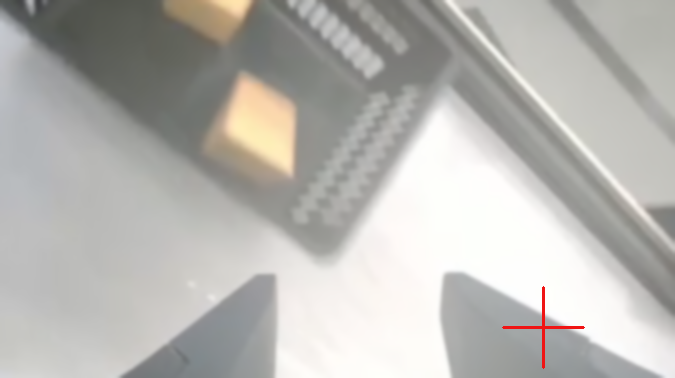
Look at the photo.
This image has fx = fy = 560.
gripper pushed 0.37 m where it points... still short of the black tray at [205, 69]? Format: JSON {"result": false}
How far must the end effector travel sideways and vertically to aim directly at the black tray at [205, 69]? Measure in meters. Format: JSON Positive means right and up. {"right_m": -0.061, "up_m": 0.027}
